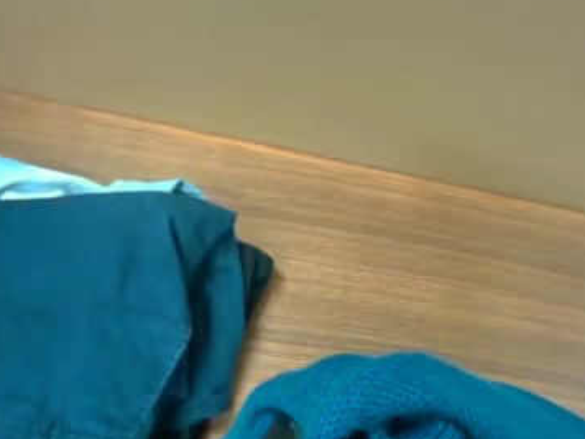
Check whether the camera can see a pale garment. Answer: yes
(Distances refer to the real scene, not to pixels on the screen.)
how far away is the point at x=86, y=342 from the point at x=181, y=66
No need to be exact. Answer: about 0.30m
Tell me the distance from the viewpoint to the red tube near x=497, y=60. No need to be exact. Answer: not visible
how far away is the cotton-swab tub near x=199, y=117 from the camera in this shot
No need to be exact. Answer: not in view
